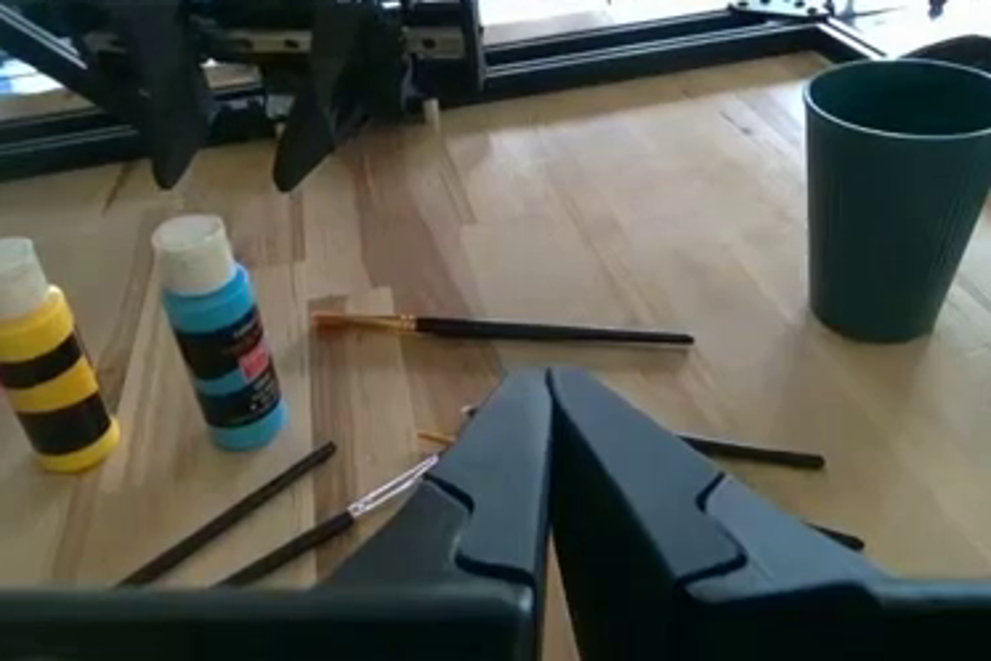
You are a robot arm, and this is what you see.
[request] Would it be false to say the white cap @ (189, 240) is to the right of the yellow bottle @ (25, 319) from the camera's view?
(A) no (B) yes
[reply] A
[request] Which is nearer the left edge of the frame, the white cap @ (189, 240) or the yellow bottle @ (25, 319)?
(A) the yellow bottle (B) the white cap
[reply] A
